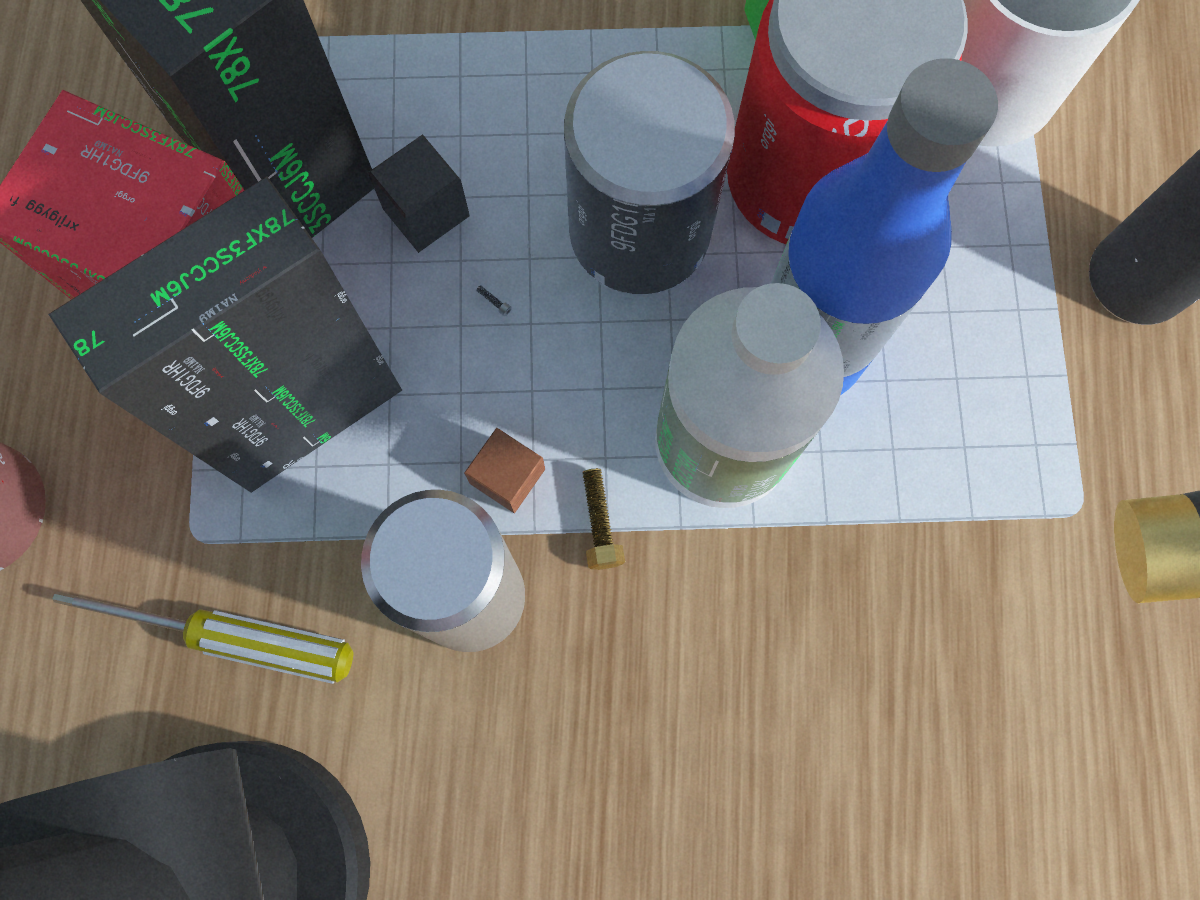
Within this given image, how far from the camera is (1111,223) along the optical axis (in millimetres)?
582

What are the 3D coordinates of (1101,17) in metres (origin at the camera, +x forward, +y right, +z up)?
(0.546, 0.249, 0.214)

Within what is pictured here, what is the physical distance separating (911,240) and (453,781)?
1.033 ft

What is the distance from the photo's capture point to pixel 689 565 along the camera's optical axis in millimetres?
538

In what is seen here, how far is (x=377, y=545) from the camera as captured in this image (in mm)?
405

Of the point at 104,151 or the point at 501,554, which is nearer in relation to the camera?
the point at 501,554

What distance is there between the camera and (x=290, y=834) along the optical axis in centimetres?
47.5

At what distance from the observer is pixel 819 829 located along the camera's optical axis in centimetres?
50.9

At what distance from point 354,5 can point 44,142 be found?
0.732 feet

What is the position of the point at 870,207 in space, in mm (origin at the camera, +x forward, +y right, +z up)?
(389, 95, 86)

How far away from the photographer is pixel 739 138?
1.754ft

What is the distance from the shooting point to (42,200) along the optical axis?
441 millimetres

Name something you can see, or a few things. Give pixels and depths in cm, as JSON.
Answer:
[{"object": "screwdriver", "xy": [243, 639], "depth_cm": 51.0}, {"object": "bolt", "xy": [600, 525], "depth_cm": 53.1}]

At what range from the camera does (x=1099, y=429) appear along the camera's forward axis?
0.555 meters

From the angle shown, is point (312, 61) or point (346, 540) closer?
point (312, 61)

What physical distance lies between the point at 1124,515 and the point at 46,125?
427 millimetres

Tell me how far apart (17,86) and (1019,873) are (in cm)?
64.9

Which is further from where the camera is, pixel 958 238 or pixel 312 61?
pixel 958 238
